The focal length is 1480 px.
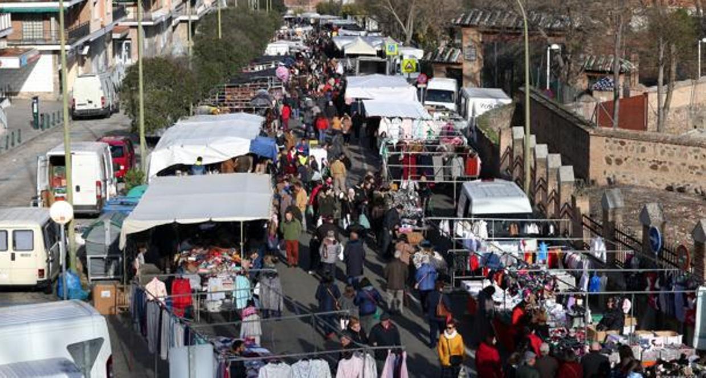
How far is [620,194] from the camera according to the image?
28.6 metres

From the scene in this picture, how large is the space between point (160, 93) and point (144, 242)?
16.4 meters

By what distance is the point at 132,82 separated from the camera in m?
43.7

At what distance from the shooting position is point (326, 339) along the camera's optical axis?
825 inches

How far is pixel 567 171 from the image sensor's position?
105 feet

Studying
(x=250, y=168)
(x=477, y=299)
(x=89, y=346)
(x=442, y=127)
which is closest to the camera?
(x=89, y=346)

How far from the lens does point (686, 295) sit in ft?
73.1

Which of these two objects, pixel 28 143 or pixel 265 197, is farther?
pixel 28 143

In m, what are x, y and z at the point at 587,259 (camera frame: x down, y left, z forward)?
(1.24, -4.16, 26.27)

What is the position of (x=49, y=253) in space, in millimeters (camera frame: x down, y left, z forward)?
(1149, 5362, 26203)

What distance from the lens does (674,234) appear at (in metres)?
34.2

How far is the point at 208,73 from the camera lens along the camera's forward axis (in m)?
52.9

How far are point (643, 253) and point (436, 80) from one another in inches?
1175

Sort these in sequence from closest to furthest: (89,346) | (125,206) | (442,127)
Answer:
(89,346) < (125,206) < (442,127)

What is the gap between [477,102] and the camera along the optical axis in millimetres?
51531

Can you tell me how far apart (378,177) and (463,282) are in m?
10.5

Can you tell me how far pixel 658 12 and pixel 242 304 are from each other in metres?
34.9

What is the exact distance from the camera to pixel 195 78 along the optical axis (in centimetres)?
4812

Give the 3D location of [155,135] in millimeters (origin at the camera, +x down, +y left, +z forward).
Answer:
(-1593, 5927, 44531)

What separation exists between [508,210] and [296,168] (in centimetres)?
922

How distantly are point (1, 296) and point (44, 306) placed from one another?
28.2 feet

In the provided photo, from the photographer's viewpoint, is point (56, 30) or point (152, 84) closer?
point (152, 84)

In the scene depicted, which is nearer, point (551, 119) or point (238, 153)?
point (238, 153)
